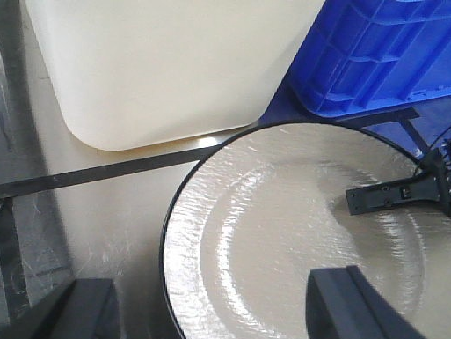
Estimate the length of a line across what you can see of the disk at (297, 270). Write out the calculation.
Physical span ≈ 21.1 cm
Endpoints: (182, 331), (417, 207)
Span in the image = √((417 − 182)² + (331 − 207)²) = 266 px
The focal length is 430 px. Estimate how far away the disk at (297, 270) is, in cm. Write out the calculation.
Depth = focal length × physical span / span in the image = 430 × 21.1 / 266 = 34.1 cm
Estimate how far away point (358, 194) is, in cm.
35.0
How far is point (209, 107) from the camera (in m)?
0.420
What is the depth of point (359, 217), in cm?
36.7
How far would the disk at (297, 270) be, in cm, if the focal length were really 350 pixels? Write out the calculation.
Depth = focal length × physical span / span in the image = 350 × 21.1 / 266 = 27.8 cm
